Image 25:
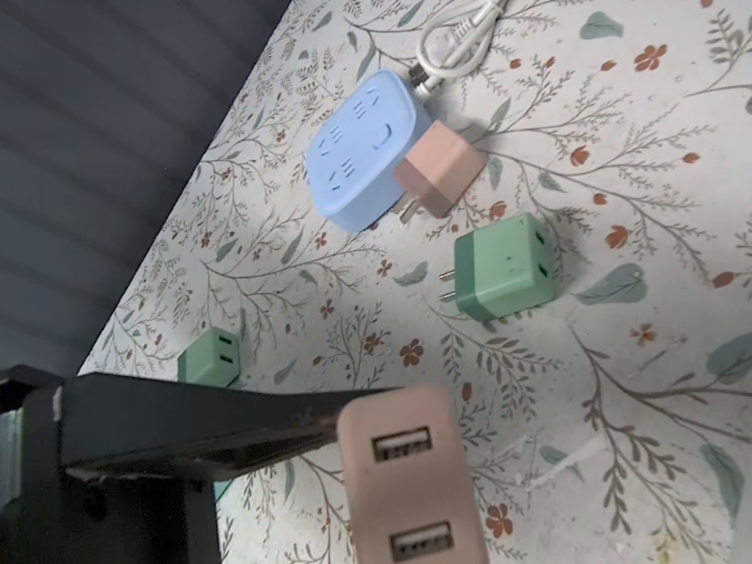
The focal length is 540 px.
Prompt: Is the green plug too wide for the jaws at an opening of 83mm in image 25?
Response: no

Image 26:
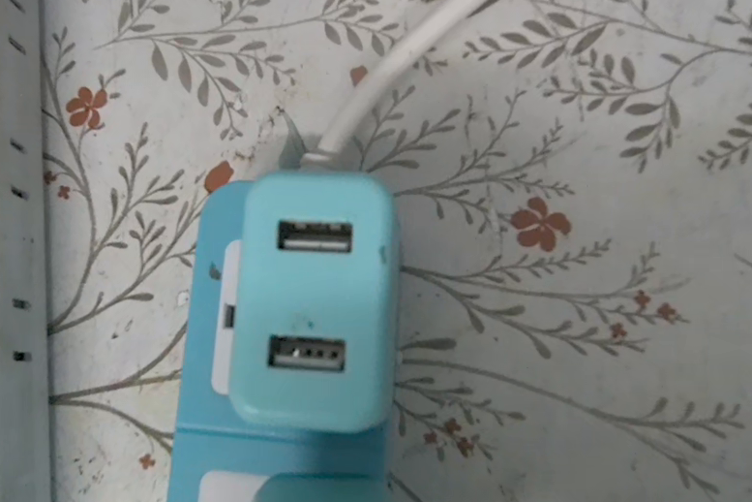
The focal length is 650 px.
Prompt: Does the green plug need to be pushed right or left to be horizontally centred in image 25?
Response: left

